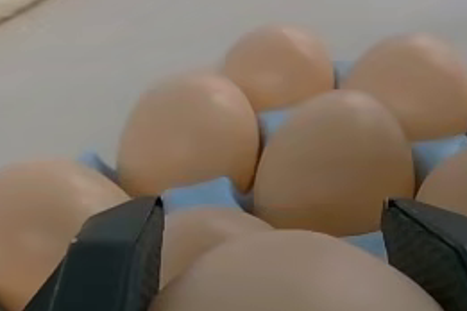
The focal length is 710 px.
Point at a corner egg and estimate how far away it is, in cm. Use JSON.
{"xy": [339, 158], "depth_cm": 17.6}
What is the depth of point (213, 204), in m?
0.190
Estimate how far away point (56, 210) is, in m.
0.162
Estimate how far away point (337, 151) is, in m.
0.176
